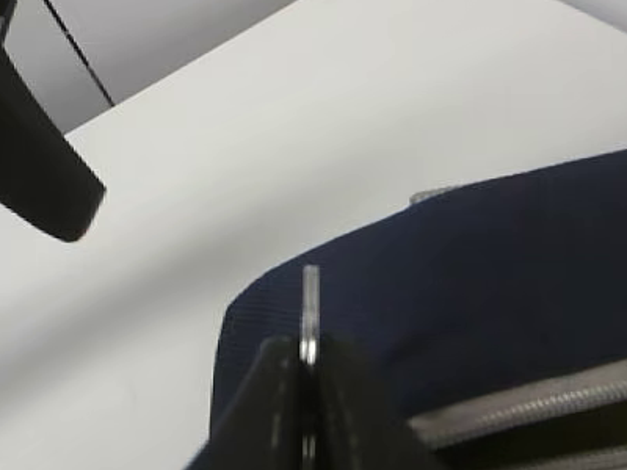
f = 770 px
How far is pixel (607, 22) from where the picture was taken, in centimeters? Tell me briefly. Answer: Looking through the camera, pixel (607, 22) is about 62.3 centimeters away.
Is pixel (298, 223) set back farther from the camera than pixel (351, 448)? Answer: yes
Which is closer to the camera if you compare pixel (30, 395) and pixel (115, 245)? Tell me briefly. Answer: Between pixel (30, 395) and pixel (115, 245), the one that comes first in depth is pixel (30, 395).
